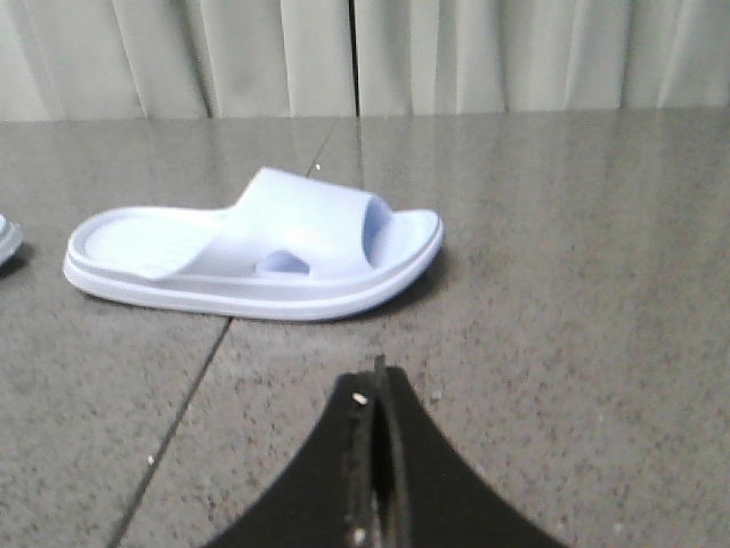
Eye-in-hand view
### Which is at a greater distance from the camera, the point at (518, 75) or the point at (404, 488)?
It's the point at (518, 75).

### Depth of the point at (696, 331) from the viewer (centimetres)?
The point at (696, 331) sits about 29.4cm away.

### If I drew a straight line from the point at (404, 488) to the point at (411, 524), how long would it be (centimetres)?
~0.8cm

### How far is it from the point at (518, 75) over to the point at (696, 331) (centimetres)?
I get 48.6cm.

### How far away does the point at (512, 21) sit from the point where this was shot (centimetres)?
That's 67.1cm.

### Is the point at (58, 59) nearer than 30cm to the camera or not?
No.

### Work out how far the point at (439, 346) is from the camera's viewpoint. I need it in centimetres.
Maybe 29.3cm.

